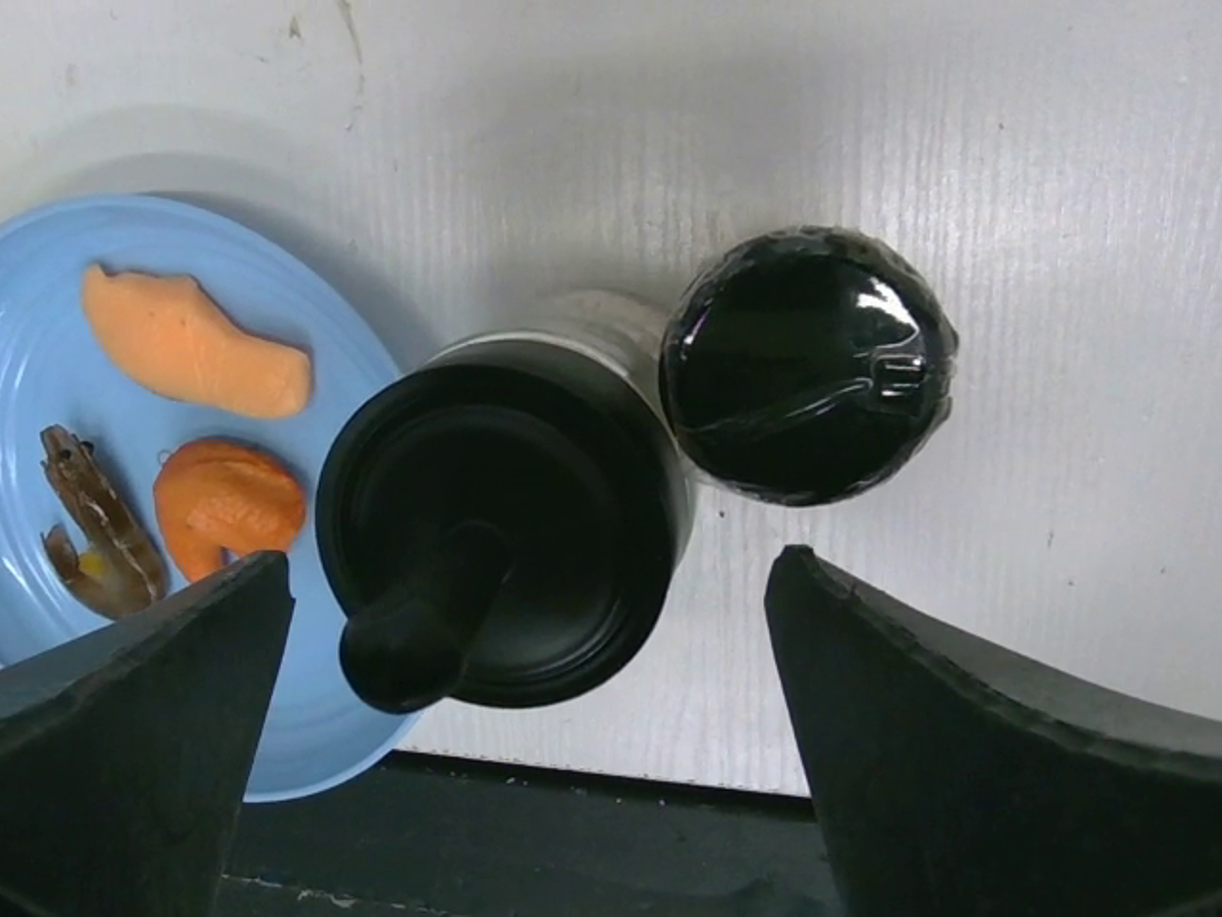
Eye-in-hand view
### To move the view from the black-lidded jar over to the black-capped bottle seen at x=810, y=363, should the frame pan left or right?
right

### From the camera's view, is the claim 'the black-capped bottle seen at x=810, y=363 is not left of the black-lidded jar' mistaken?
no

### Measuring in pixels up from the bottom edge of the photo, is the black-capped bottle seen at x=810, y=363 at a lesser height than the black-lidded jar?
no

